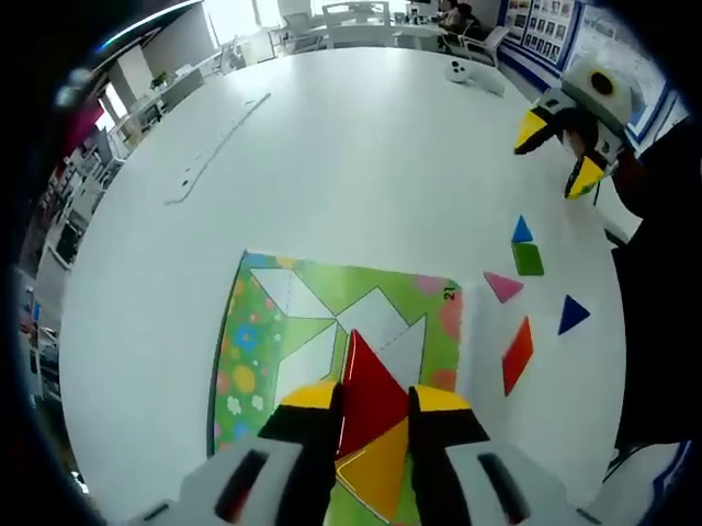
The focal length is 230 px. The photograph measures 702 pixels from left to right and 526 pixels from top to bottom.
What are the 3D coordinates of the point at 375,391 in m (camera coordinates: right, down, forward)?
(0.004, 0.062, 0.120)

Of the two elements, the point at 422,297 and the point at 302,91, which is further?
the point at 302,91

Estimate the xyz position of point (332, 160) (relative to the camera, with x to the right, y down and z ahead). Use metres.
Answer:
(-0.039, -0.132, 0.225)

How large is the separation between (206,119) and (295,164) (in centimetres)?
36.2

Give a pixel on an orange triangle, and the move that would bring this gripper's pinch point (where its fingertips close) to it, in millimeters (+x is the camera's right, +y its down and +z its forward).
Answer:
(378, 466), offset (9, 55, -23)

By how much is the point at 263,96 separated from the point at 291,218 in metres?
0.37

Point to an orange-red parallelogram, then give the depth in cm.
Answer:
(517, 353), 15.0 cm

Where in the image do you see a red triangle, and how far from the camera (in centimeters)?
(368, 382), 12.2 centimeters

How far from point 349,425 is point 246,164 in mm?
295

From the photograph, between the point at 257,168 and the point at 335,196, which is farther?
the point at 257,168

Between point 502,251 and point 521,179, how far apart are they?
12.2 centimetres

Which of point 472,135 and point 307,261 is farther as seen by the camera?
point 472,135

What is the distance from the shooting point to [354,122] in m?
0.26

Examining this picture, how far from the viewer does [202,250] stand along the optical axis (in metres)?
0.19

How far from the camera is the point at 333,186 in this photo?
211 millimetres

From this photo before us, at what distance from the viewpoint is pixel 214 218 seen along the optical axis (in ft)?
0.67

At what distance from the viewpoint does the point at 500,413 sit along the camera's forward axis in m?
0.14

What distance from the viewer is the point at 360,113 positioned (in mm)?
264

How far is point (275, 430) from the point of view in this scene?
0.219 ft

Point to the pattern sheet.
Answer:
(258, 330)

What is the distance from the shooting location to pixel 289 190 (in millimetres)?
212
